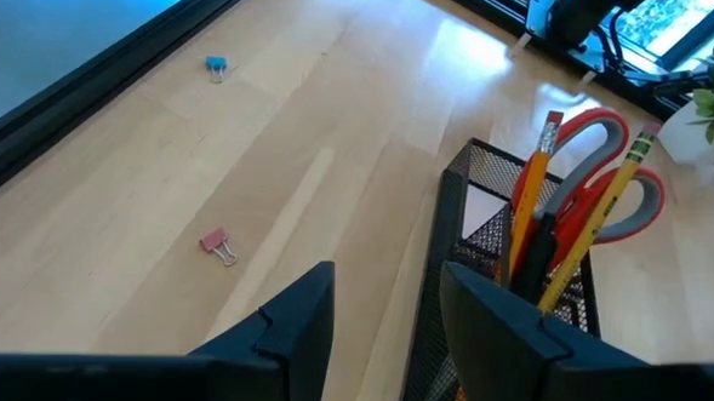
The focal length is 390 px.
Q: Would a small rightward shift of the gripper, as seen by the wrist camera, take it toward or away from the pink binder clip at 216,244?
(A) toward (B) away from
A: B
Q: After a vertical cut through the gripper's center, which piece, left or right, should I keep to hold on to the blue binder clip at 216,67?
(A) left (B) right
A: A
